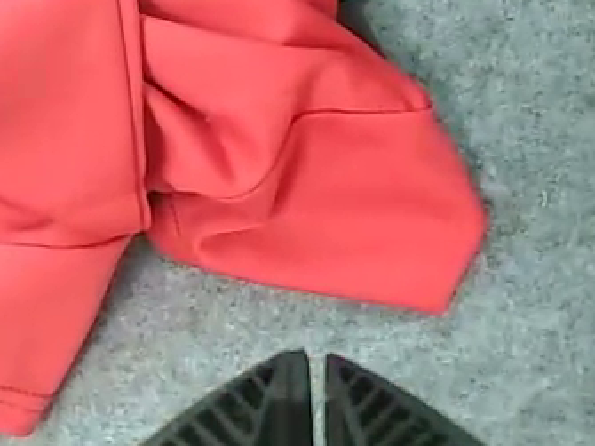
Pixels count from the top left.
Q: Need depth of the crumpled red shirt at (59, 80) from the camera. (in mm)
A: 212
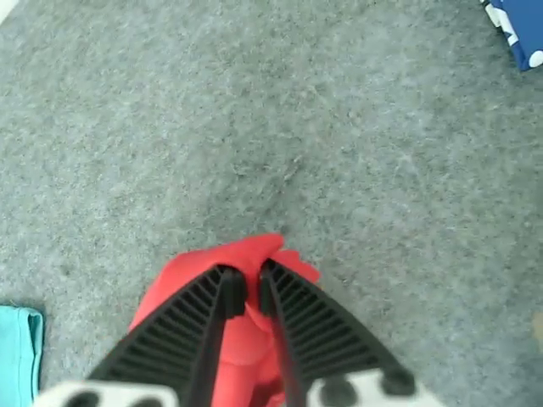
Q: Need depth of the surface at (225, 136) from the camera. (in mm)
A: 313
